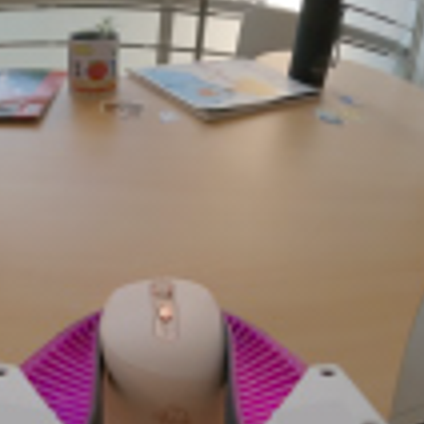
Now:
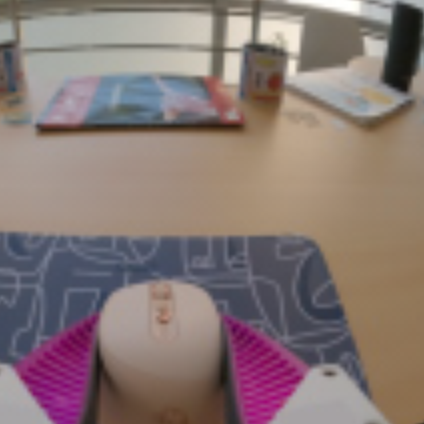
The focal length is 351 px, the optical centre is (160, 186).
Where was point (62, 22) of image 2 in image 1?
[12, 17]
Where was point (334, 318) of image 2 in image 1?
out of view
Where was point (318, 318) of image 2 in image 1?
out of view
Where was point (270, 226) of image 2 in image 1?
out of view
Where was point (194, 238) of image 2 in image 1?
out of view
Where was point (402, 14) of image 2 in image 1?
out of view
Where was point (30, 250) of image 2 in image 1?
out of view
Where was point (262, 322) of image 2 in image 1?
out of view
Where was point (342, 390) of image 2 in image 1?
on the gripper
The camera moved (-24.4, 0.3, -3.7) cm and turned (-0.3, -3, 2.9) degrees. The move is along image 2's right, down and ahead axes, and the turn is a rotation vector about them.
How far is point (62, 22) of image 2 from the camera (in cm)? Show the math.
Same point in image 1: (12, 17)
Lens distortion: too large to triangulate
Estimated depth ≈ 177.8 cm
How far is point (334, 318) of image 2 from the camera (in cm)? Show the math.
Same point in image 1: out of view, so can't triangulate
Estimated depth ≈ 21.9 cm
